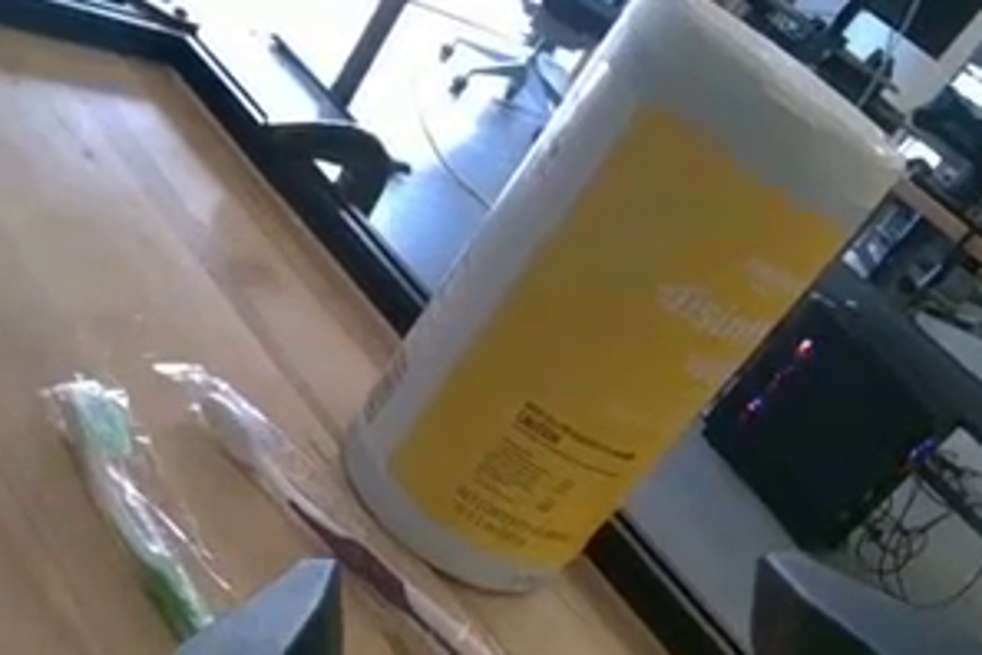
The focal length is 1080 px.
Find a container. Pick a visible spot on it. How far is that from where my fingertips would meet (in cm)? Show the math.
Where the fingertips would meet: at (568, 592), depth: about 10.9 cm
Container: at (695, 190), depth: about 33.6 cm
Ahead = object depth - fingertip depth = 33.6 - 10.9 = 22.7 cm
Right of the fingertips: about 6.2 cm
Down from the fingertips: about -8.7 cm
Total distance = sqrt(ahead^2 + right^2 + down^2) = sqrt(22.7^2 + 6.2^2 + (-8.7)^2) = 25.1 cm
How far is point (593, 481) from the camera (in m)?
0.394
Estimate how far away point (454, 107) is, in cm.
358.9
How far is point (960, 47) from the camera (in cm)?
323.6
